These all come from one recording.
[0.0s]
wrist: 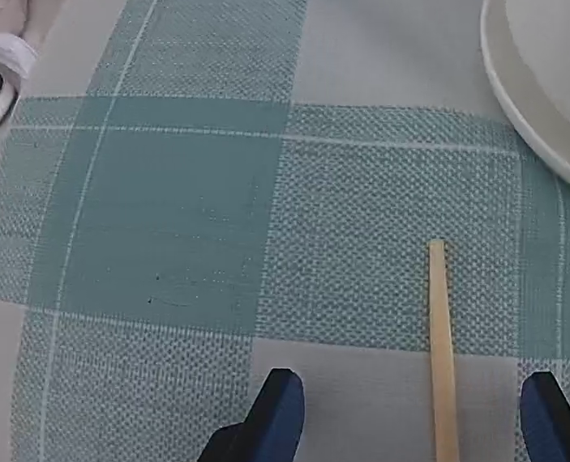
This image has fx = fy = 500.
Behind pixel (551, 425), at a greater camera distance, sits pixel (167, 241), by 6 cm.
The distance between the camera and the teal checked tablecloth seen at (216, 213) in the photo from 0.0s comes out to 14 cm.
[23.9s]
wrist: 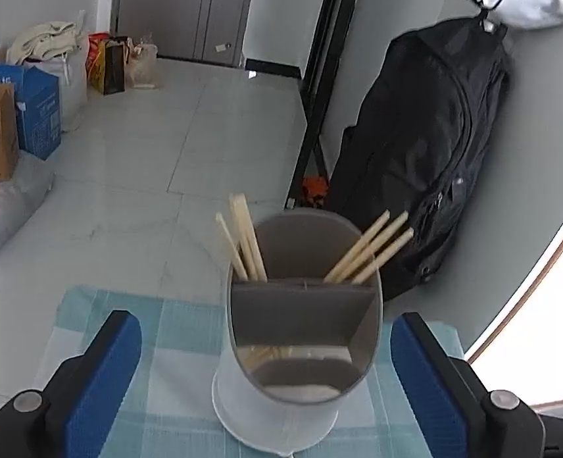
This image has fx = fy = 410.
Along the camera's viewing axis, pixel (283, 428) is 28 cm out.
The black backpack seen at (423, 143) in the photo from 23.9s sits 48 cm from the camera.
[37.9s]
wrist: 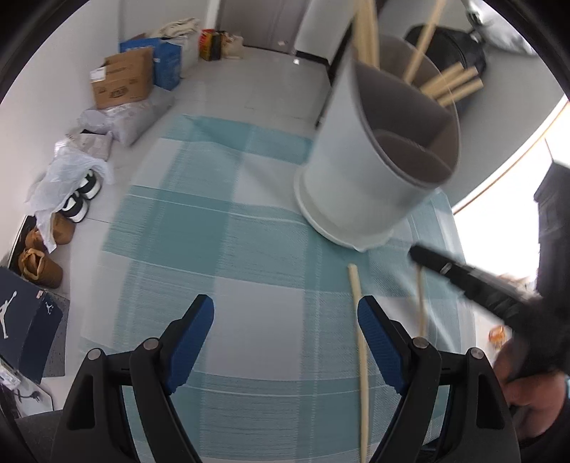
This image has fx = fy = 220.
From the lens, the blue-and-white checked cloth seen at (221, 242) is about 17 cm away.
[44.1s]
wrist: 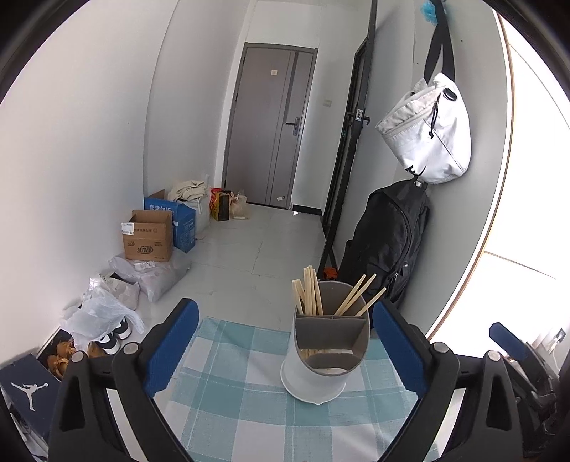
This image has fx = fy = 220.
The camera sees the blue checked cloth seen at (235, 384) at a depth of 30 cm.
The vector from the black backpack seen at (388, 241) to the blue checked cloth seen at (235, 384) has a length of 45 cm.
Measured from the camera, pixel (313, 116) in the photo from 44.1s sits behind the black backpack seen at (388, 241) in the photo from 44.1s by 163 cm.
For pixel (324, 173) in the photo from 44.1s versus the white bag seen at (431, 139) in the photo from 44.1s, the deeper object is pixel (324, 173) in the photo from 44.1s.
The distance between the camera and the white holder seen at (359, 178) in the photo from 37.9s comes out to 13 cm.
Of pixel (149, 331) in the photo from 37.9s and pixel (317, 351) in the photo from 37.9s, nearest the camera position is pixel (149, 331) in the photo from 37.9s.
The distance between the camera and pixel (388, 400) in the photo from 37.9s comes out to 14 cm.
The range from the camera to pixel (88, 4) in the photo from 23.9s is 185 cm.
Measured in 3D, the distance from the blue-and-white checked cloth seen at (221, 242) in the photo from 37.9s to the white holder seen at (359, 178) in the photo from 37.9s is 12 cm.
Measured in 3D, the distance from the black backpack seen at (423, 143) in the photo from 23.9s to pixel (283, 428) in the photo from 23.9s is 37 cm.
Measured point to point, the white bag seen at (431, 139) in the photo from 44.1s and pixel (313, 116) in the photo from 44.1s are 215 cm apart.
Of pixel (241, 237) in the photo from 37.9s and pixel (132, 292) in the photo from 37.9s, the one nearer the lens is pixel (132, 292) in the photo from 37.9s.
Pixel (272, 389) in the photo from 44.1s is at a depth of 30 cm.
